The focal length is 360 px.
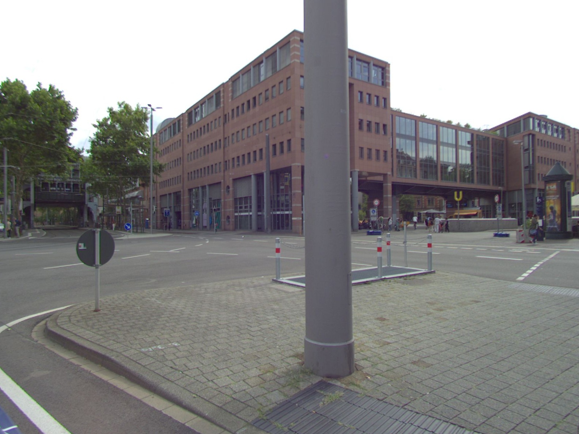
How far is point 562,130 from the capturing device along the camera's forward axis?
78.0 meters

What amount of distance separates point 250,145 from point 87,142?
2280 cm

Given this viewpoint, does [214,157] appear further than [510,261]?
Yes

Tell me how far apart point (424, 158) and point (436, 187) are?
8407mm

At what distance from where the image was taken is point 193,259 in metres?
13.6

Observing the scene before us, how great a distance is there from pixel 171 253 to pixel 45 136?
89.6 feet

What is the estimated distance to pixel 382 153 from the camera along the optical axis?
44859 millimetres

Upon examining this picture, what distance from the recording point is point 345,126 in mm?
3445

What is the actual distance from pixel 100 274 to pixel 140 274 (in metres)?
1.13

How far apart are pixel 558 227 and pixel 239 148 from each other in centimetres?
3303

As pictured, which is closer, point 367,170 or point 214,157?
point 367,170

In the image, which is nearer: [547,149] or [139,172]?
[139,172]

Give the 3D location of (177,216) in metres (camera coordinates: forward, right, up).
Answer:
(68.90, -21.47, 0.08)

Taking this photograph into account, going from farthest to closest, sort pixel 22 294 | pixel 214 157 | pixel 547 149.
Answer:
pixel 547 149 > pixel 214 157 > pixel 22 294

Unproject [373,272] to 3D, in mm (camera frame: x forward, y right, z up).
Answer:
(9311, 2088, -1349)

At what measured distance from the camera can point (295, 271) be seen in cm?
1078

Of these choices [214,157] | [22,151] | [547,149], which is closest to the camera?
[22,151]

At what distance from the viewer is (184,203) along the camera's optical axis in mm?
63110

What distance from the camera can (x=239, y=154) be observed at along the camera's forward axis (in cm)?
4596

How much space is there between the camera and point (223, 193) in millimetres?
50095

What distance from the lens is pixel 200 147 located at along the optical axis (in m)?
56.1

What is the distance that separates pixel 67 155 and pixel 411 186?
163 ft

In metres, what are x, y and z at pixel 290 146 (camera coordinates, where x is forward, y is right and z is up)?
(37.26, 0.01, 6.98)
